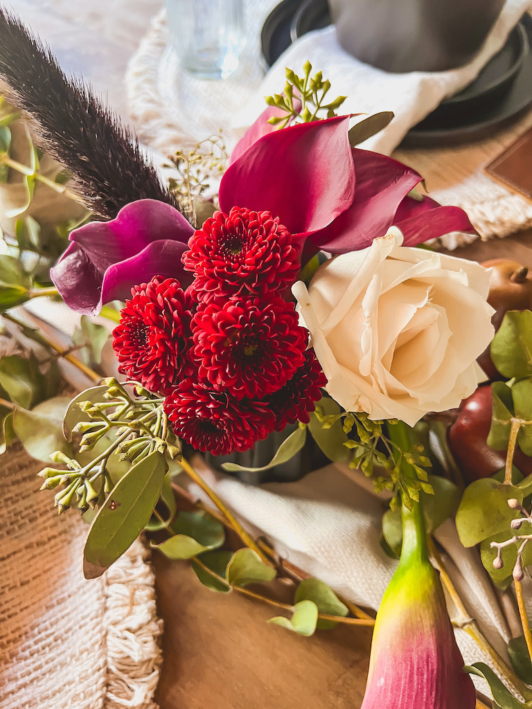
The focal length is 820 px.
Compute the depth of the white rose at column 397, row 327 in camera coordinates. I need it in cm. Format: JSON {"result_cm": 30.4}
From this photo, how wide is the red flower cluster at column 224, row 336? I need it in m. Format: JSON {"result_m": 0.091}
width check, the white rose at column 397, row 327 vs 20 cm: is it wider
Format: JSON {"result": false}
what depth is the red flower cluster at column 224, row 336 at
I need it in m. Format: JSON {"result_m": 0.288}
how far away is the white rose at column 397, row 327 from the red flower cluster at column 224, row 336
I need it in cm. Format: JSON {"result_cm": 6.5}
